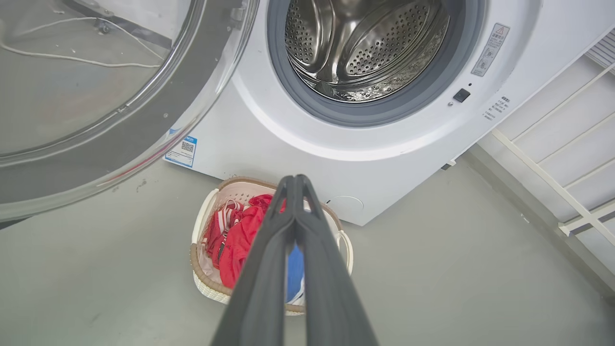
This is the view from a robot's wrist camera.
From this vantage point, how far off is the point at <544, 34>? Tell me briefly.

The estimated depth of the point at <544, 34> from the camera is 33.9 centimeters.

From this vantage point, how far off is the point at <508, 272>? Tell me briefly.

The estimated depth of the point at <508, 272> from the camera is 98.0 centimeters.

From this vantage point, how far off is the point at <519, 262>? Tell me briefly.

The estimated depth of the point at <519, 262> from the camera is 106.3 centimeters.

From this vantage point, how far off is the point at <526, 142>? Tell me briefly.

The estimated depth of the point at <526, 142> from the camera is 156.3 centimeters.

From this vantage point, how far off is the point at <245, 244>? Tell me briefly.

The estimated depth of the point at <245, 244> from the camera is 46.0 centimeters.

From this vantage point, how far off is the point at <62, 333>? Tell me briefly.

The estimated depth of the point at <62, 333> from the camera is 35.4 centimeters.

